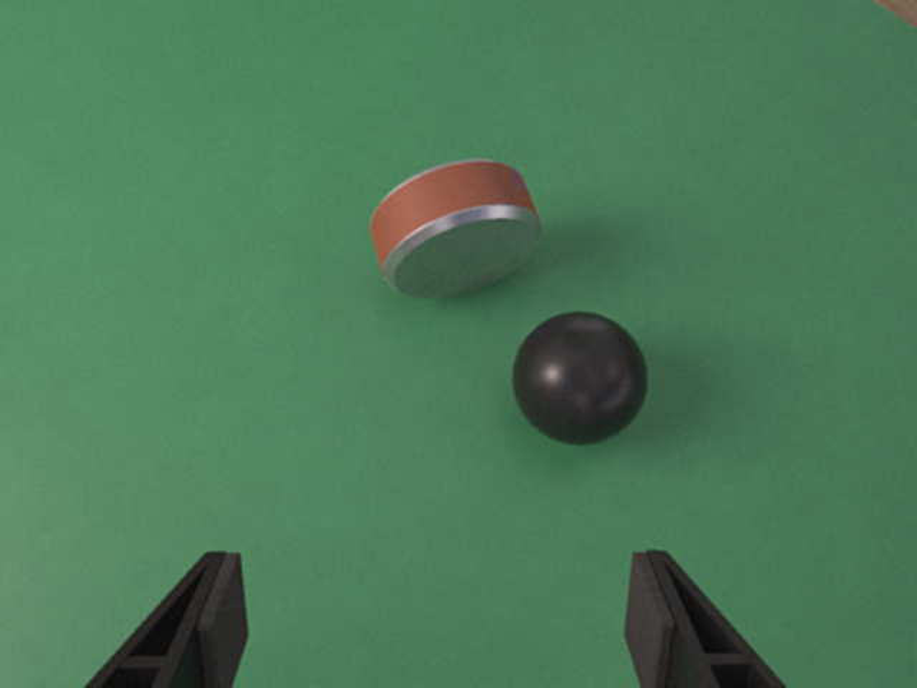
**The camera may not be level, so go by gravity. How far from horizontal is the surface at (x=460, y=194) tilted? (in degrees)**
0 deg.

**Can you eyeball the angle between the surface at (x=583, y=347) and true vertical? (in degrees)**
82 deg.

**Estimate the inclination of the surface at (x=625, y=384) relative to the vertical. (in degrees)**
51 deg.

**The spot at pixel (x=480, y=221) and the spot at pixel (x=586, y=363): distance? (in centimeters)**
8.3cm.

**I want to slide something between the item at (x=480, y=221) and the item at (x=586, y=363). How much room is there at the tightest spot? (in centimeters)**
4.1cm.

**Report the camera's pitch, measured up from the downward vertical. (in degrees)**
22 deg.

